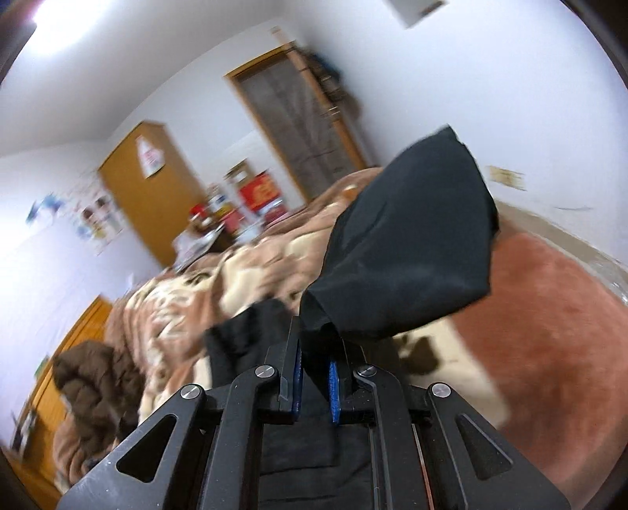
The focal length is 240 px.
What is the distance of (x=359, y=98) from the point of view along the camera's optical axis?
189.1 centimetres

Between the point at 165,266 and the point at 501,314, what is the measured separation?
284.1 cm

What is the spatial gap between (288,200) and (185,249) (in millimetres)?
1388

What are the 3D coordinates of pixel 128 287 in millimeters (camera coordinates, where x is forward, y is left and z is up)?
(1753, 1700, -225)

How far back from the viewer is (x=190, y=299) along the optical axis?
32.15 inches

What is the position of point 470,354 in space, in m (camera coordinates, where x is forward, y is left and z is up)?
(0.289, -0.239, -0.139)

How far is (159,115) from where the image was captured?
209.5 cm

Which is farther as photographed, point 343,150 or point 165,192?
point 343,150

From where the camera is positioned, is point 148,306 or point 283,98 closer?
point 148,306

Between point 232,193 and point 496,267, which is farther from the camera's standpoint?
point 232,193

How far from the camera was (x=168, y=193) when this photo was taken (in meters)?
2.052

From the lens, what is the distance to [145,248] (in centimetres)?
222.4

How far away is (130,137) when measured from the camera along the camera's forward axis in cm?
167.1

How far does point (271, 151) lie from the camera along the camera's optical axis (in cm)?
255.4

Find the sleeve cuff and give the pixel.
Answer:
(408, 251)

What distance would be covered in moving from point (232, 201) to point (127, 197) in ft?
4.197

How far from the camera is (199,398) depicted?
0.064 m

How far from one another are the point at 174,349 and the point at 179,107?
2806 mm
